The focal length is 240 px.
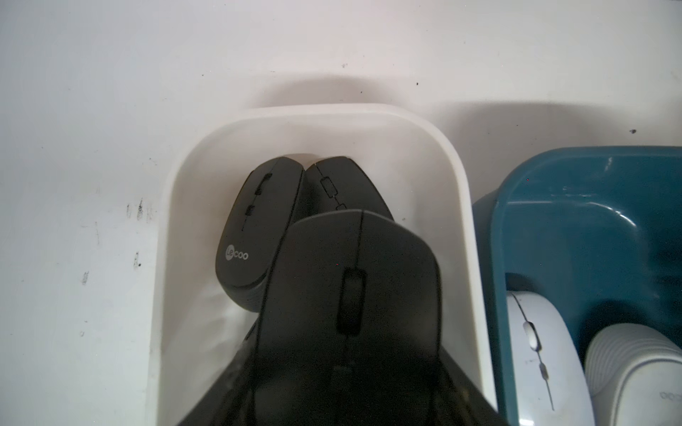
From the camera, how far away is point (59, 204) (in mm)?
196

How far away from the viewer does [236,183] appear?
17.2 cm

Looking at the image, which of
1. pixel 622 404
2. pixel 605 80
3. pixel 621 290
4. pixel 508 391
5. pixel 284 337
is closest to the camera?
pixel 284 337

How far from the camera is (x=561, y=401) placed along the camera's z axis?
0.143m

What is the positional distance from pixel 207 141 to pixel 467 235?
0.487 ft

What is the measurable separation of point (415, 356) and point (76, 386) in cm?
25.2

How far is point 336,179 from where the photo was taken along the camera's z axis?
170 millimetres

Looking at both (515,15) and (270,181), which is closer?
(270,181)

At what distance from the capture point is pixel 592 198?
17.8 centimetres

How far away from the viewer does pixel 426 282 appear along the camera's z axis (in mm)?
72

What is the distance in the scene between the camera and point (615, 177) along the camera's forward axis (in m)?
0.153

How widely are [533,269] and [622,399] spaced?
0.255 ft

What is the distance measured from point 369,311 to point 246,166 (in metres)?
0.136

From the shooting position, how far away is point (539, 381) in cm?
14.5

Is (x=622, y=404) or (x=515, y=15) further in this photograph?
(x=515, y=15)

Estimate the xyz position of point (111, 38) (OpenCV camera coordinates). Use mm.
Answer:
(-210, -147, 221)

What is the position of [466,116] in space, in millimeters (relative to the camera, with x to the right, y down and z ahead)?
(109, -73, 204)

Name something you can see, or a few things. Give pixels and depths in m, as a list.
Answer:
- white bin (461, 206): 0.124 m
- black mouse (350, 280): 0.070 m
